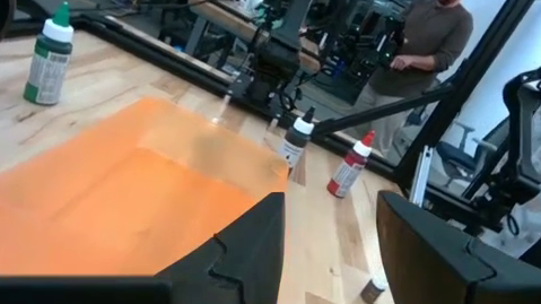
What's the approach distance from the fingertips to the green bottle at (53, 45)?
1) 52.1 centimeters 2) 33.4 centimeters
2)
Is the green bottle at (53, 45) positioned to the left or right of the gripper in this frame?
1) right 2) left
2)
